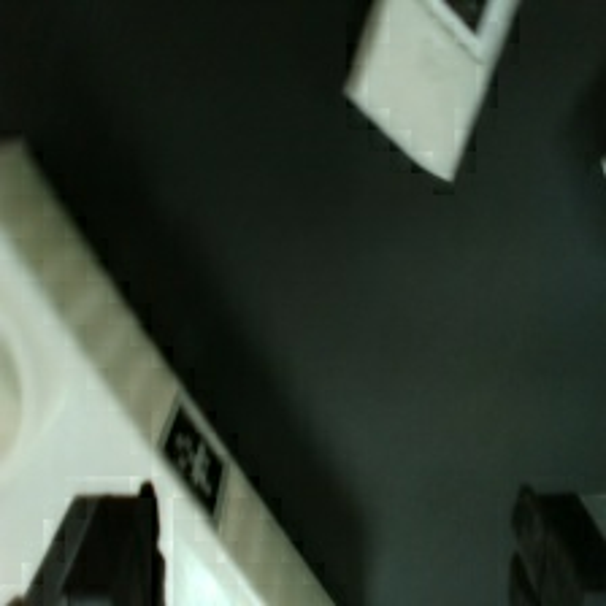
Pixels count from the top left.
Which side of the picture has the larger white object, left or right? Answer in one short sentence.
The larger white object is on the left side.
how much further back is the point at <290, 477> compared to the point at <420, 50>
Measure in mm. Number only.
50
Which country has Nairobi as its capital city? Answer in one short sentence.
Nairobi is the capital of Kenya.
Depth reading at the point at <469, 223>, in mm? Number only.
152
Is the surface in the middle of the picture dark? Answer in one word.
Yes
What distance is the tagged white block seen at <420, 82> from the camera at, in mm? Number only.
115
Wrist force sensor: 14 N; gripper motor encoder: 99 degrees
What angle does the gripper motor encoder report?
The gripper motor encoder reports 99 degrees.
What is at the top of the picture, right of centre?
A white piece with a dark, white-bordered patch
